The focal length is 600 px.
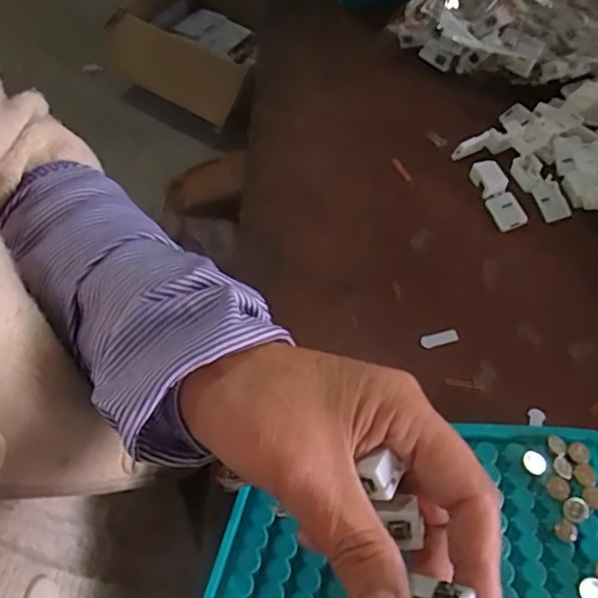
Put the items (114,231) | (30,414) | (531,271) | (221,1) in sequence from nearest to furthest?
(30,414) → (114,231) → (531,271) → (221,1)

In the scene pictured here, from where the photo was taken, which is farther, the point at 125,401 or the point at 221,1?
the point at 221,1

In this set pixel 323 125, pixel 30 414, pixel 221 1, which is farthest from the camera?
pixel 221 1

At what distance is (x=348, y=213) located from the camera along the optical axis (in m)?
0.421

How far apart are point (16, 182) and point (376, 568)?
0.875 ft

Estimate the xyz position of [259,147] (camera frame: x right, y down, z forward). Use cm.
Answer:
(-3.0, -11.3, 45.2)

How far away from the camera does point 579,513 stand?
30.3 centimetres

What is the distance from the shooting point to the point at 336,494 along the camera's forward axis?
20.6cm

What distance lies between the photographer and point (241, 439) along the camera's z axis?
0.712 ft

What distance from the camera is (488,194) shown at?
43.2 centimetres

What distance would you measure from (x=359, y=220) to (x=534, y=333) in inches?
5.41

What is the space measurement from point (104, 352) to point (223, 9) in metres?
1.605

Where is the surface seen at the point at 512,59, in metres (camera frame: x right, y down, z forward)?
(0.162, -0.181, 0.456)

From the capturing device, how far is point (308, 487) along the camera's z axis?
0.205 m

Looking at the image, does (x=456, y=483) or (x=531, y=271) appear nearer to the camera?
(x=456, y=483)

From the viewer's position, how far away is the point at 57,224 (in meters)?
0.303

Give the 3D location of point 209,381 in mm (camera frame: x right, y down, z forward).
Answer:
(-33, 31, 224)

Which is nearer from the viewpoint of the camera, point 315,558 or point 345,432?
point 345,432

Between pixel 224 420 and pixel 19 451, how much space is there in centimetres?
9.7

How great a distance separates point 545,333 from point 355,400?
21.4cm

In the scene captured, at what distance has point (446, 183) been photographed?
0.450 meters

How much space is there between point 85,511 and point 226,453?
15.8 cm

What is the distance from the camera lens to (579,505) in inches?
11.99
